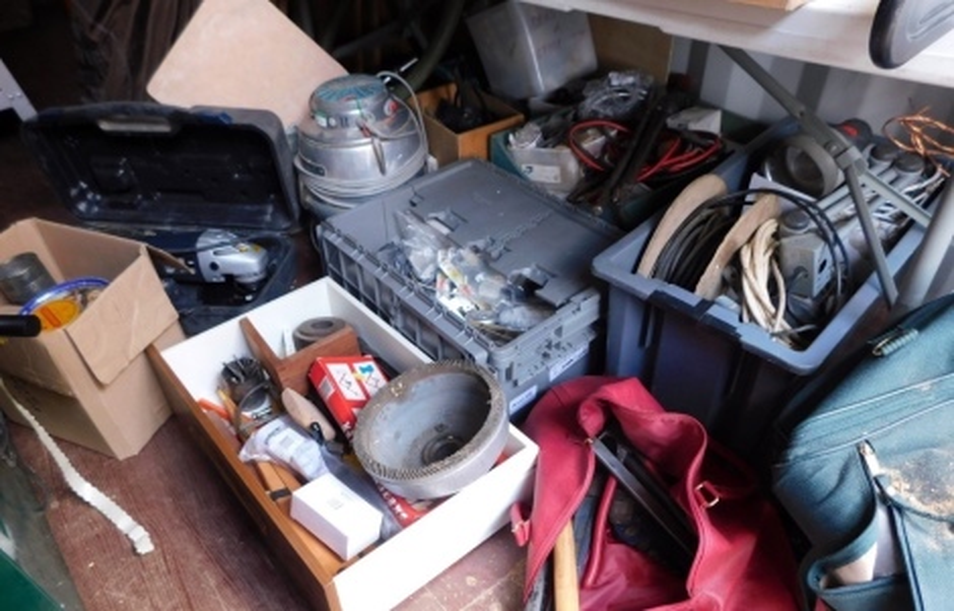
Question: What would the black electrical cable at (719, 224) measure tip to tip? (Unit: feet) A rough figure will do.
Answer: 1

Question: How far is the black plastic storage crate at (715, 331) from me, looking through this camera? (Unit: feet) A rough figure will do.
Answer: 4

Question: Tell me the distance between the camera and the coiled white cable at (762, 279). (Unit: feet) A rough figure will do.
Answer: 5

Question: Camera-to-black electrical cable at (719, 224) range? (Unit: feet) A rough figure will do.
Answer: 5

